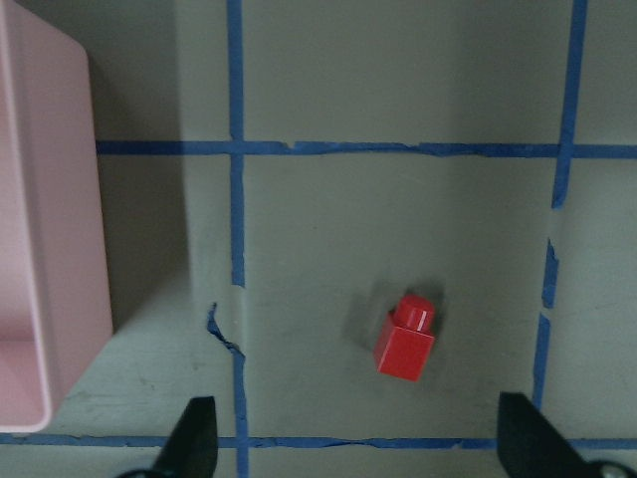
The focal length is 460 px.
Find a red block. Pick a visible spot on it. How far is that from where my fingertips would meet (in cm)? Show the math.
Where the fingertips would meet: at (354, 405), depth ~ 16.0 cm
Red block: at (405, 341), depth ~ 33.0 cm
Forward = object depth - fingertip depth = 33.0 - 16.0 = 17.0 cm
Right of the fingertips ~ 4.9 cm
Down from the fingertips ~ 1.5 cm
Distance = sqrt(forward**2 + right**2 + down**2) = sqrt(17.0**2 + 4.9**2 + 1.5**2) = 17.8 cm
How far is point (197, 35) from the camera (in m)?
0.316
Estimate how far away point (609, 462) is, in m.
0.384
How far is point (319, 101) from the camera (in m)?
0.325
